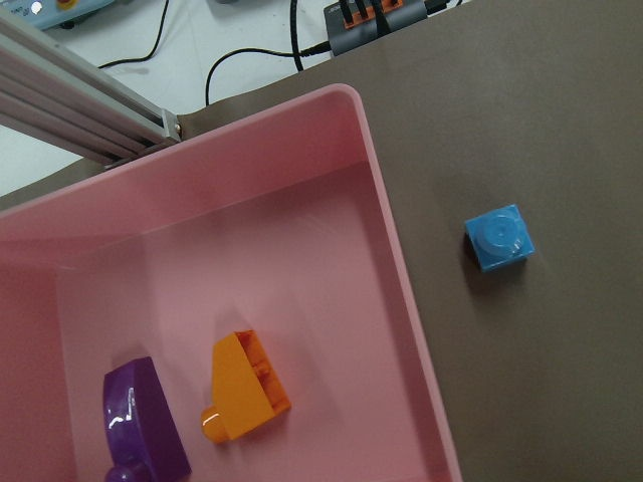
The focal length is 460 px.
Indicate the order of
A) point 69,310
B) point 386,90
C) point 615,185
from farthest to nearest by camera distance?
point 69,310
point 386,90
point 615,185

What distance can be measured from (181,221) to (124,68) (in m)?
0.29

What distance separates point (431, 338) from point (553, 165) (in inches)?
5.56

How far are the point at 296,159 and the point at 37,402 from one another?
0.28 metres

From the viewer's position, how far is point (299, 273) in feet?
1.14

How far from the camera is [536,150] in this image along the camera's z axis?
313 millimetres

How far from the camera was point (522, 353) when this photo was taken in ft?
0.97

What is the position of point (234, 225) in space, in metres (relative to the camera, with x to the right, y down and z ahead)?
(-0.070, -0.011, 0.369)

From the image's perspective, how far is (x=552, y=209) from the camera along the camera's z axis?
30.5cm

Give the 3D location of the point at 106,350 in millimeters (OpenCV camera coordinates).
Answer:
(-181, 93, 389)

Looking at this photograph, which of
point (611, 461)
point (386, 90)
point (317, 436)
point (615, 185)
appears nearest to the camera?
point (611, 461)

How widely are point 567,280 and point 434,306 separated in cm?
8.5

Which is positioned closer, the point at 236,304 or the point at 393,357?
the point at 393,357

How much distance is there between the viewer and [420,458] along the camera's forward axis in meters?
0.30

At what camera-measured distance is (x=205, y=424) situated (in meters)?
0.32

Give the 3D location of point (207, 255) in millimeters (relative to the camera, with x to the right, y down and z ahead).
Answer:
(-92, 13, 372)

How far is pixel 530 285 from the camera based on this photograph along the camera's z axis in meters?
0.30

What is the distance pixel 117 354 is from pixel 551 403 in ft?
1.07

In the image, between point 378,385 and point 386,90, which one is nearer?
point 378,385

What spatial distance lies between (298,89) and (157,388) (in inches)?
10.29

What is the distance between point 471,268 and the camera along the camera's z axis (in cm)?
31.3

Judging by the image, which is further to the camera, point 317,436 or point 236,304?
point 236,304

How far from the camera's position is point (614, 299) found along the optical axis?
0.29 meters
